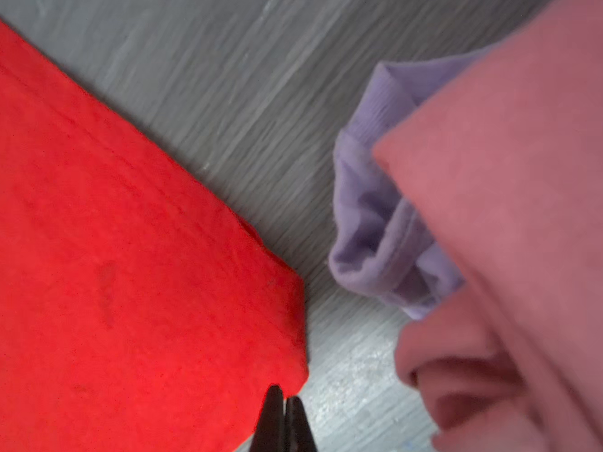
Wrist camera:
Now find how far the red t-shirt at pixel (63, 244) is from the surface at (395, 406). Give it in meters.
Best guess: 0.159m.
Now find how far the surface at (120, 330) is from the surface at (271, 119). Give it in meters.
Best guess: 0.114m.
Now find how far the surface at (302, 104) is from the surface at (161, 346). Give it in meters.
Best guess: 0.115m.
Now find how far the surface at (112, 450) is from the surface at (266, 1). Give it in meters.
Best guess: 0.208m.
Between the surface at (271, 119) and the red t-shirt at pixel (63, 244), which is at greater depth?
Farther: the red t-shirt at pixel (63, 244)
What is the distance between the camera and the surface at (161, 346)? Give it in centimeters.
13.6cm or so.
